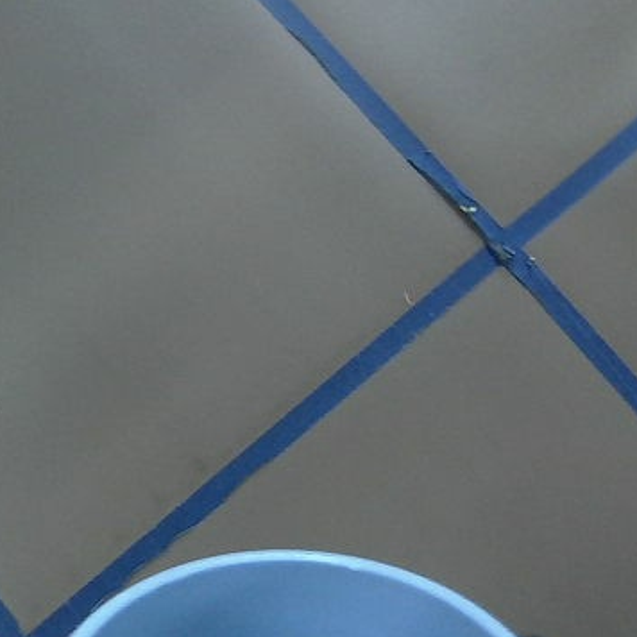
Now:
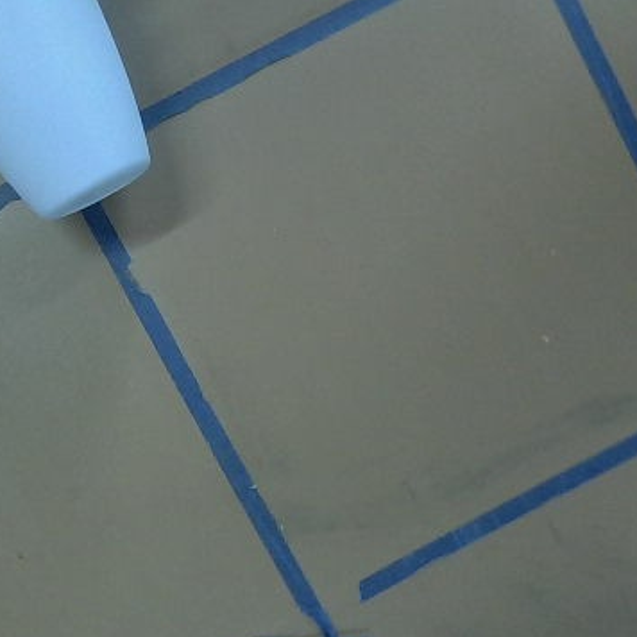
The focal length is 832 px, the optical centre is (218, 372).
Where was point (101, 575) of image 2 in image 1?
out of view
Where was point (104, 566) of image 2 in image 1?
out of view
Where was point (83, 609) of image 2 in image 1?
out of view
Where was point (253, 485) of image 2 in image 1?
out of view
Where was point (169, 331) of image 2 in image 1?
out of view
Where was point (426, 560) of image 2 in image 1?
out of view
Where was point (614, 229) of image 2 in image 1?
out of view
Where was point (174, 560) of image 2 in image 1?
out of view
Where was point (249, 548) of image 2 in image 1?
out of view
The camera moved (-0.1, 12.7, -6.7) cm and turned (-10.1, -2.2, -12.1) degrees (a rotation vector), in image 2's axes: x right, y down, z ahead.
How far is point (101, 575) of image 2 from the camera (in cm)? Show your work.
Same point in image 1: out of view, so can't triangulate
Depth ≈ 39.4 cm
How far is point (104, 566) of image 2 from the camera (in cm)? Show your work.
Same point in image 1: out of view, so can't triangulate
Depth ≈ 39.4 cm
